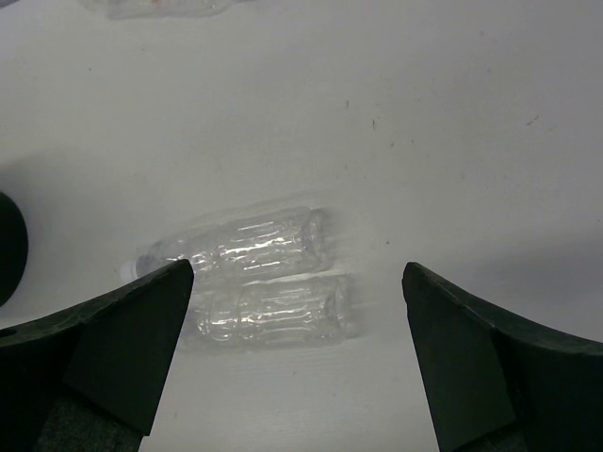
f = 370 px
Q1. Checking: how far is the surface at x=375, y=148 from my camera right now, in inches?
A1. 14.6 in

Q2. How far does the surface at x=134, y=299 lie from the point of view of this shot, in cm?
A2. 10.5 cm

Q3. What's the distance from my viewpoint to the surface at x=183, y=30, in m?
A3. 0.442 m

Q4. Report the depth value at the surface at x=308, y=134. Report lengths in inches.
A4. 15.3 in

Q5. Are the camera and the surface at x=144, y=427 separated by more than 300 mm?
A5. No

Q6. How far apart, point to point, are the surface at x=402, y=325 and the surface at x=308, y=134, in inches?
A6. 8.4 in

